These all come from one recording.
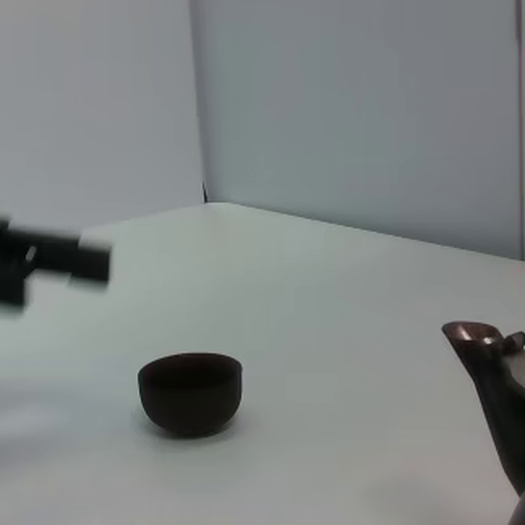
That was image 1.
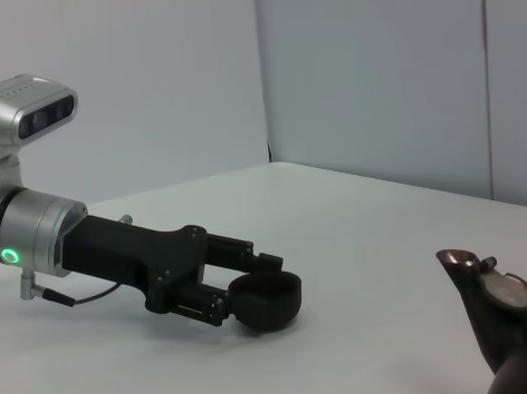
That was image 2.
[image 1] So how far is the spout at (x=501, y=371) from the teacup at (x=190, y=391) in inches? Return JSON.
{"estimate_in": 7.3}
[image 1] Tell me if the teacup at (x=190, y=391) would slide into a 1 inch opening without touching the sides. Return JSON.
{"estimate": false}
